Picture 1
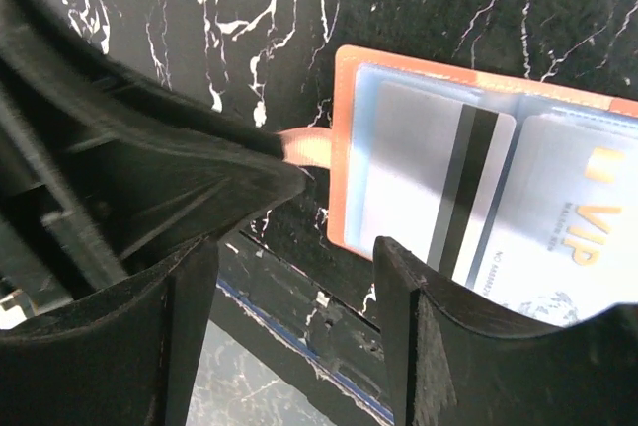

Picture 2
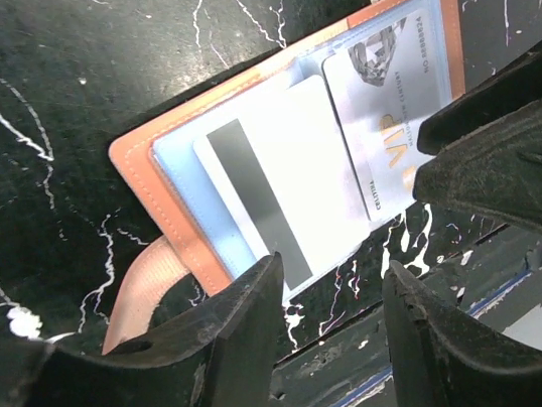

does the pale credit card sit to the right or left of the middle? right
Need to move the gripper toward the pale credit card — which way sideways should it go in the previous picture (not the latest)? right
